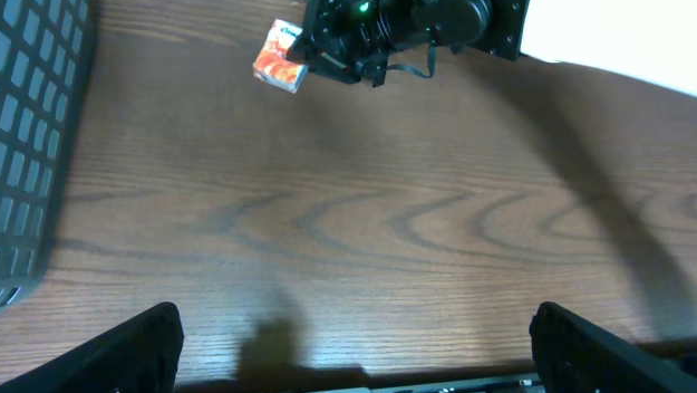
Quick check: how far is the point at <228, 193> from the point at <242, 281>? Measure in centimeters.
9.7 cm
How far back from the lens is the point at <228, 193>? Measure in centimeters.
40.0 cm
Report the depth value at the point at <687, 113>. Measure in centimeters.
54.2 cm
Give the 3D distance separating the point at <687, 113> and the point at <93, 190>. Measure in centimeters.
81.0 cm
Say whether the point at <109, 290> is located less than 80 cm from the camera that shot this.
yes
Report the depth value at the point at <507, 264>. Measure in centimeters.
44.1 cm
